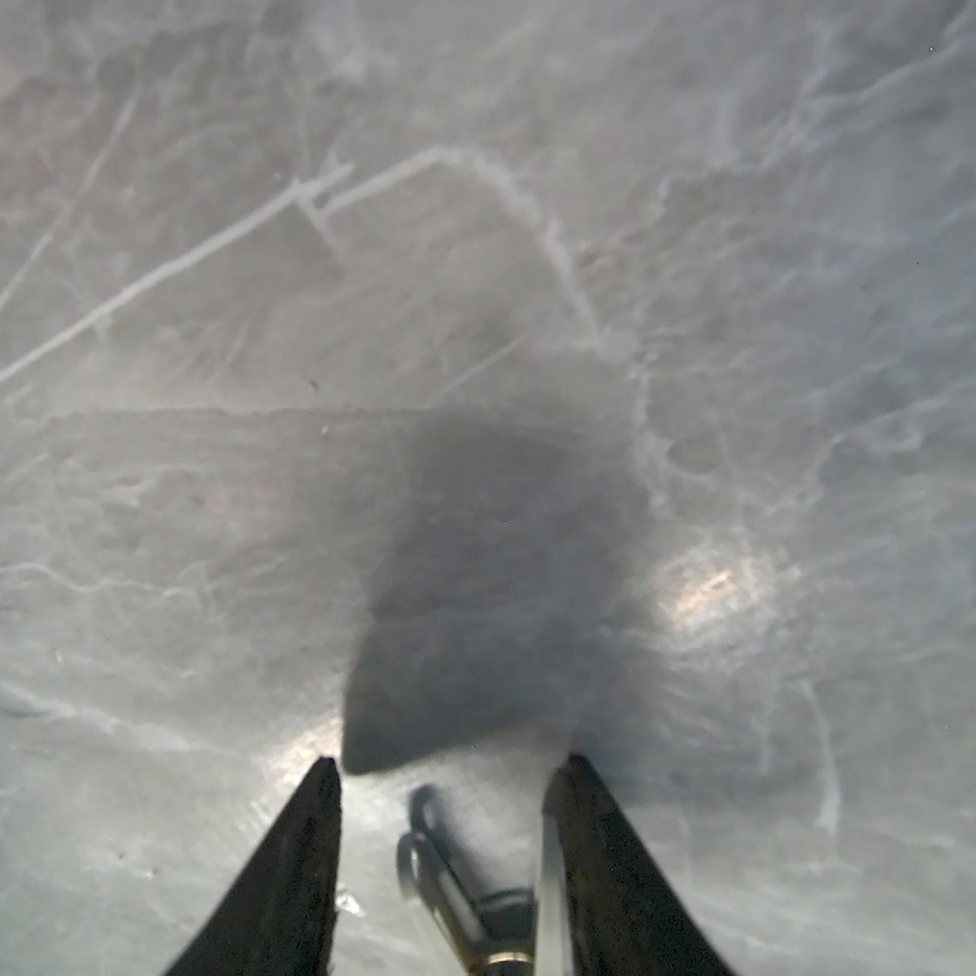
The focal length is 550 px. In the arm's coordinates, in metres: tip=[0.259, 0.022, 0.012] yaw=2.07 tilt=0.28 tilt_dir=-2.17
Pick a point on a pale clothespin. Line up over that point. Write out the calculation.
Pale clothespin: pixel (445, 878)
Spot straight below the gripper: (455, 769)
Gap right in the picture ≈ -0.002 m
Gap up in the picture ≈ -0.023 m
Picture right, in the arm's axes = (cos(yaw), sin(yaw)) = (cos(2.07), sin(2.07)) = (-0.479, 0.878)
Picture up, in the arm's axes = (-sin(yaw), cos(yaw)) = (-0.878, -0.479)
Move = gap right × picture right + gap up × picture up = -0.002 × (-0.479, 0.878) + (-0.023) × (-0.878, -0.479) = (0.021, 0.009) m
New position = tip + move = (0.259, 0.022) + (0.021, 0.009) = (0.280, 0.031) m
Distance to move = √(0.021² + 0.009²) = 0.023 m
Lined up to begin with (within 0.02 m)? 0.023 ≥ 0.02, so no
